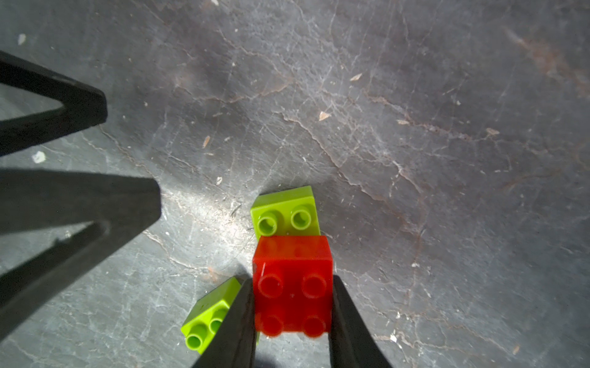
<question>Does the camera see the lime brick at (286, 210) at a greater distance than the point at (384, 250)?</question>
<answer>nope</answer>
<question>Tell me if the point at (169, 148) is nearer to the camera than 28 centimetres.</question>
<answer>yep</answer>
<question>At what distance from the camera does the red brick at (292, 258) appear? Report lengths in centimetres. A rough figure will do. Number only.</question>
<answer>8</answer>
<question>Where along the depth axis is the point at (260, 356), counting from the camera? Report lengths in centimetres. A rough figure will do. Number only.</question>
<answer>14</answer>
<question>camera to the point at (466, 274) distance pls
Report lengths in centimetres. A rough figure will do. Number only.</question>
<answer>12</answer>
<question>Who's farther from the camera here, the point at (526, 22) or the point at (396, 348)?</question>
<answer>point at (396, 348)</answer>
